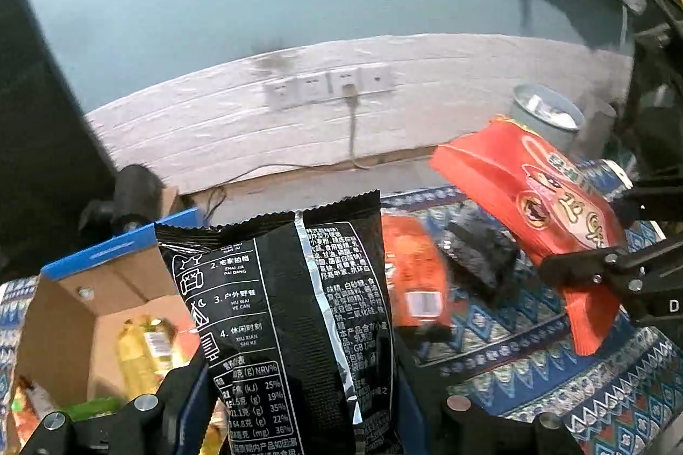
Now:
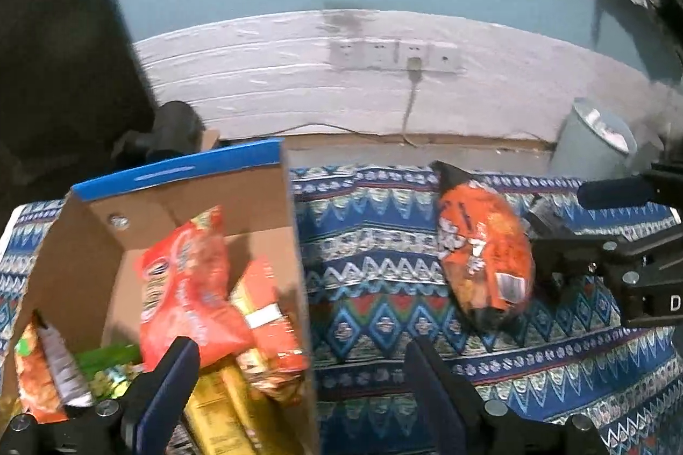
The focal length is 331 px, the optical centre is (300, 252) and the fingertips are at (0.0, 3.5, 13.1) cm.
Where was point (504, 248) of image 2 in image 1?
[414, 268]
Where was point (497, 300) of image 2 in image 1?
[409, 318]
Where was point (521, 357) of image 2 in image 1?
[460, 362]
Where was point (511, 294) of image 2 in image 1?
[425, 309]
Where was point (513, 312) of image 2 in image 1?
[437, 324]
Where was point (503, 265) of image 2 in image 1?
[413, 284]
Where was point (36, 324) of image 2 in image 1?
[23, 386]
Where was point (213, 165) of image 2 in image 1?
[150, 238]
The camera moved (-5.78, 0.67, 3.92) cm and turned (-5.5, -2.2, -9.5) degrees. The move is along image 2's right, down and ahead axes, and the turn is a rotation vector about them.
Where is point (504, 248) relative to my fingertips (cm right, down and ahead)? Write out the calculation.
Same point in image 1: (414, 268)
Lens distortion: too large to triangulate
Depth ≈ 22.9 cm
Right of the camera ≈ 16.4 cm
Down from the camera ≈ -0.3 cm
From the fingertips = (right, down, depth) - fingertips = (16.4, -0.3, 22.9) - (0.0, 3.5, 13.1) = (16.4, -3.8, 9.8) cm
Between the fingers? no
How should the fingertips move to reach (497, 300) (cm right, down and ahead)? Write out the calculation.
Same point in image 1: (409, 318)
Lens distortion: too large to triangulate
Depth ≈ 21.2 cm
Right of the camera ≈ 14.6 cm
Down from the camera ≈ 3.5 cm
From the fingertips = (right, down, depth) - fingertips = (14.6, 3.5, 21.2) - (0.0, 3.5, 13.1) = (14.6, 0.0, 8.1) cm
Between the fingers? no
